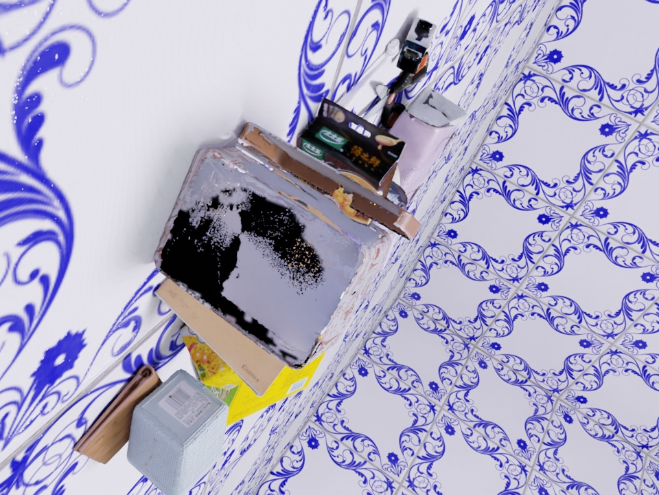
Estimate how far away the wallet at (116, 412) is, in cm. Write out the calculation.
Edge pixels: (157, 374), (88, 457)
True size ≈ 12.2 cm
Apparent size = √((157 - 88)² + (457 - 374)²) = 108 px
Focal length ≈ 630 px
Distance from the camera = focal length · true size / apparent size = 630 · 12.2 / 108 = 71.2 cm
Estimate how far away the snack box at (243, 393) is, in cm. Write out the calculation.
Edge pixels: (190, 350), (320, 362)
True size ≈ 20.6 cm
Apparent size = √((320 - 190)² + (362 - 350)²) = 131 px
Distance from the camera = focal length · true size / apparent size = 630 · 20.6 / 131 = 99.1 cm
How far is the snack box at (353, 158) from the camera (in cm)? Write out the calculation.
Edge pixels: (298, 137), (406, 198)
True size ≈ 14.7 cm
Apparent size = √((406 - 298)² + (198 - 137)²) = 124 px
Distance from the camera = focal length · true size / apparent size = 630 · 14.7 / 124 = 74.7 cm
